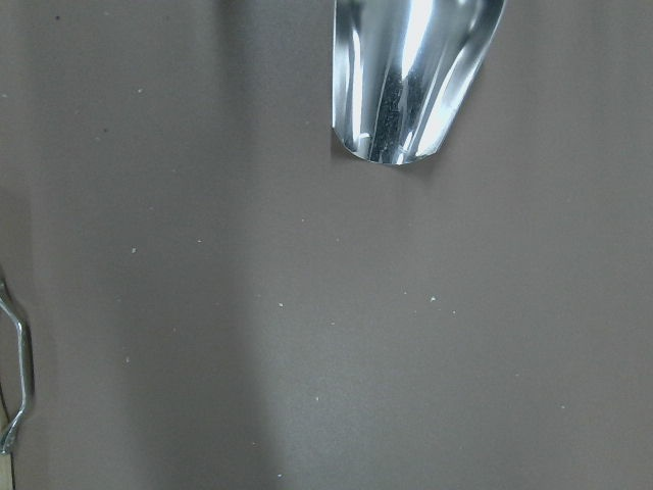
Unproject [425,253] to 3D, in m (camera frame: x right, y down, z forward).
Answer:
(0.066, 0.007, 0.318)

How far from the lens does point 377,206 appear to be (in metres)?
0.315

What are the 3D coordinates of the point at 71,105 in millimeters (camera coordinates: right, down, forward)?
(-164, -88, 302)

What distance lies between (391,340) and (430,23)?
0.664 feet

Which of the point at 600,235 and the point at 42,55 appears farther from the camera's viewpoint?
the point at 600,235

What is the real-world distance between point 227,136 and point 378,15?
119 mm

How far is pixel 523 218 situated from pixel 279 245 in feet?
0.545

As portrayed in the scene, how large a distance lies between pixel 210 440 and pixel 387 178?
0.703ft

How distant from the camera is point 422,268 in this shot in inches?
12.56

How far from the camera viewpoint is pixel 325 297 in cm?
31.8

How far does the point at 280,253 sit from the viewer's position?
31.4cm

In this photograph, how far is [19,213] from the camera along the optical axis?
0.305 meters

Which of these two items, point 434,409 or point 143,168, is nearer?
point 143,168

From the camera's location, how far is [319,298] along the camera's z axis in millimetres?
318

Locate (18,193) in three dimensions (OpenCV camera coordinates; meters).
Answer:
(-0.200, -0.032, 0.304)

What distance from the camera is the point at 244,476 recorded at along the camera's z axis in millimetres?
325

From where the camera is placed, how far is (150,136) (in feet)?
1.001

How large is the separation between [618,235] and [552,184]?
0.059 metres

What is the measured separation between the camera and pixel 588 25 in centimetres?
31.1

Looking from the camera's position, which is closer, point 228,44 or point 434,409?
point 228,44

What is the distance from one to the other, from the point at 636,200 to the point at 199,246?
11.70 inches
